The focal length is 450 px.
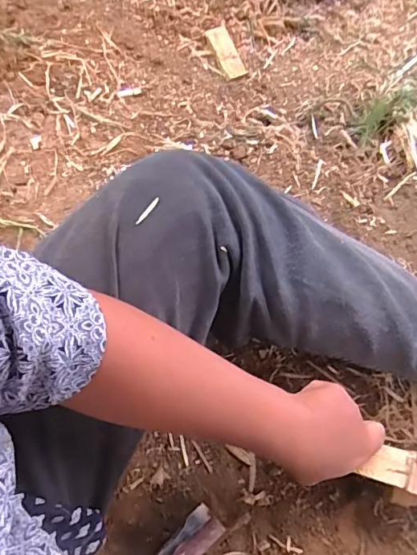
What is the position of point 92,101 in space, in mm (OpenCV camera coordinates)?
(-163, -248, 623)

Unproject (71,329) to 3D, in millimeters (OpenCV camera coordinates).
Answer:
(-87, 33, 284)

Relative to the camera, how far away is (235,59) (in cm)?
75.2

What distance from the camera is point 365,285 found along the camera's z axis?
438mm

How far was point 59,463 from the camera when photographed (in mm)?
373

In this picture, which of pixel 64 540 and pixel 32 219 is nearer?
pixel 64 540

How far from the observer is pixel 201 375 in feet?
1.116

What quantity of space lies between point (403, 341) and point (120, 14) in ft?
2.118

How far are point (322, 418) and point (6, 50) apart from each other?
23.90 inches

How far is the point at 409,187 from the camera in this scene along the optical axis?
29.29 inches

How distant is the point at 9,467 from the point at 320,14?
0.917 m

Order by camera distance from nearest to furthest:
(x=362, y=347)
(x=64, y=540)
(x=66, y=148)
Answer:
(x=64, y=540) < (x=362, y=347) < (x=66, y=148)

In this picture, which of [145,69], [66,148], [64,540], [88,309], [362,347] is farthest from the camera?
[145,69]

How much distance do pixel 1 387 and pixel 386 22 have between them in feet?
3.491

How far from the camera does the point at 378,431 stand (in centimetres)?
47.4

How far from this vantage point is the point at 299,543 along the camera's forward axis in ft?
1.705

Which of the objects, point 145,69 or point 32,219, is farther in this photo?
point 145,69

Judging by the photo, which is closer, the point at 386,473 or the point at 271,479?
the point at 386,473

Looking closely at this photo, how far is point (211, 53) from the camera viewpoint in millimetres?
744

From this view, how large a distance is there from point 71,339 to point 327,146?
0.568 m

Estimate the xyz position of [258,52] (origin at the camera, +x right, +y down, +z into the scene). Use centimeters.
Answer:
(8.5, -39.0, 77.6)

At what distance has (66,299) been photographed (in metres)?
0.288

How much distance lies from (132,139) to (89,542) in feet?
1.566
